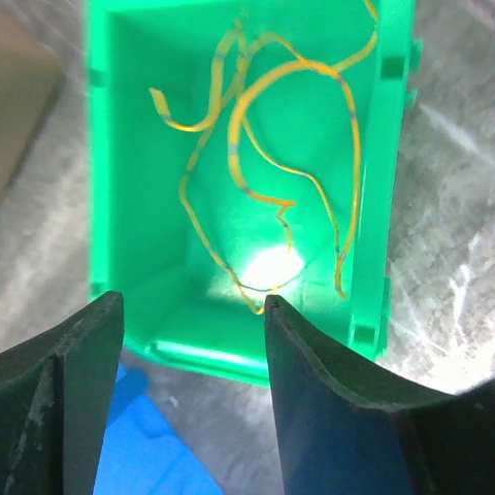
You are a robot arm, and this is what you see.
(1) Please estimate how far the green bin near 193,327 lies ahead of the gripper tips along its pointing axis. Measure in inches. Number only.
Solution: 1.6
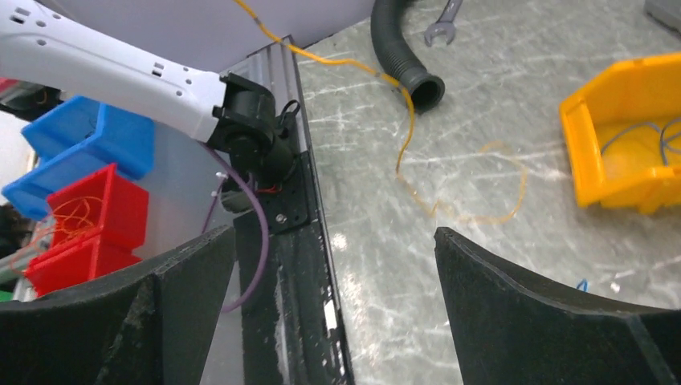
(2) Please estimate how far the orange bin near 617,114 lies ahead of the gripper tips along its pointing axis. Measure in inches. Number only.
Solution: 8.3
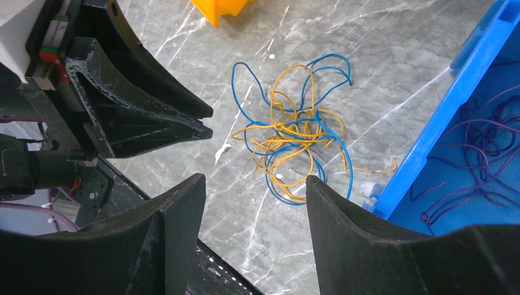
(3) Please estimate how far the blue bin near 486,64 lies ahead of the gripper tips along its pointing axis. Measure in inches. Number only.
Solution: 1.8
